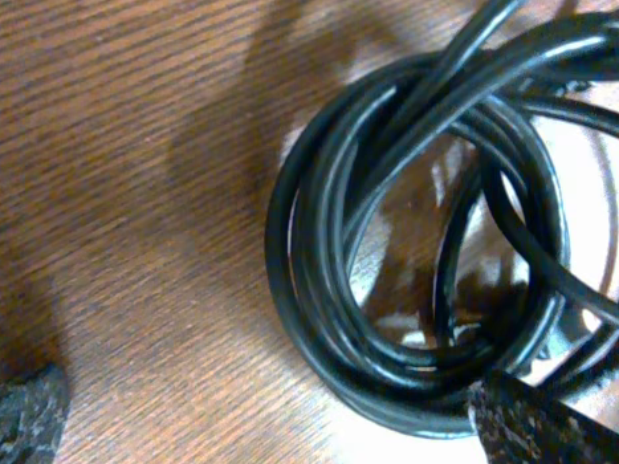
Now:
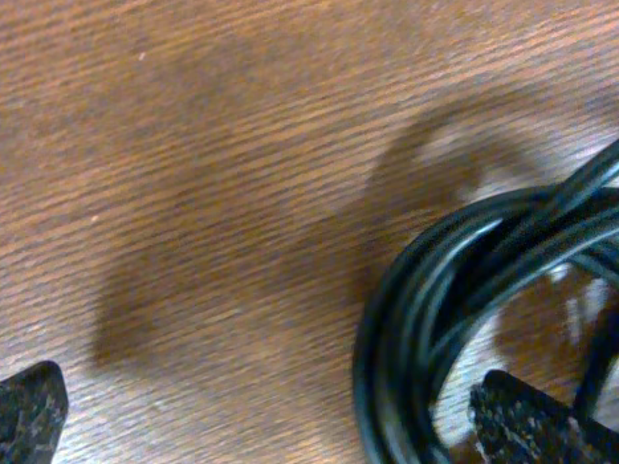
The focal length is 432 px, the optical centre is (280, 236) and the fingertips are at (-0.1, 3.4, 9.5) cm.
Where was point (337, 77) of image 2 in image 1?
out of view
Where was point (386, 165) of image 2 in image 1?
[263, 42]
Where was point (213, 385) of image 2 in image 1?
[112, 304]
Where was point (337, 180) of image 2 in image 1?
[215, 61]
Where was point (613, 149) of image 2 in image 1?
[487, 8]
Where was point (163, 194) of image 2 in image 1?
[3, 87]
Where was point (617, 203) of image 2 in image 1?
[488, 63]
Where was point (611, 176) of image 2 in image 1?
[486, 36]
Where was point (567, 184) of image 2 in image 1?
[451, 48]
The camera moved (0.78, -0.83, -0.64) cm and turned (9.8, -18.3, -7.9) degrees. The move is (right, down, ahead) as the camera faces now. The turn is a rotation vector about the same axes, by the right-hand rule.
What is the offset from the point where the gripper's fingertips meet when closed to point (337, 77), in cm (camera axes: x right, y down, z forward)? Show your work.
In image 1: out of view, so can't triangulate
Depth by eye ≈ 11.0 cm
Right of the camera = (x - centre x) * depth / focal length = (337 - 280) * 11.0 / 432 = 1.5 cm
Down from the camera = (y - centre y) * depth / focal length = (77 - 236) * 11.0 / 432 = -4.0 cm
From the fingertips = (right, down, depth) - fingertips = (1.5, -4.0, 11.0) - (-0.1, 3.4, 9.5) = (1.6, -7.4, 1.5) cm
If I closed now, would that point be between the fingertips? no
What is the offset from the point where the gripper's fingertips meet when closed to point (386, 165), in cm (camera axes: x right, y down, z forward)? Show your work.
In image 1: (263, 42)
Lens distortion: small
With the camera's turn undone = (263, 42) rotated by (-9.8, 18.3, 7.9) degrees = (423, 128)
Disparity in x = 423 - 386 = 37 px
Pixels from centre = 423 - 280 = 143 px
Depth = (focal length * move right - pixels from centre * move ahead) / disparity = (432 * 0.78 - 143 * (-0.64)) / 37 = (336.96 - (-91.52)) / 37 = 428.48 / 37 = 11.6 cm
Right of the camera = (x - centre x) * depth / focal length = (386 - 280) * 11.6 / 432 = 2.8 cm
Down from the camera = (y - centre y) * depth / focal length = (165 - 236) * 11.6 / 432 = -1.9 cm
From the fingertips = (right, down, depth) - fingertips = (2.8, -1.9, 11.6) - (-0.1, 3.4, 9.5) = (2.9, -5.3, 2.1) cm
If I closed now, would that point be between the fingertips? no
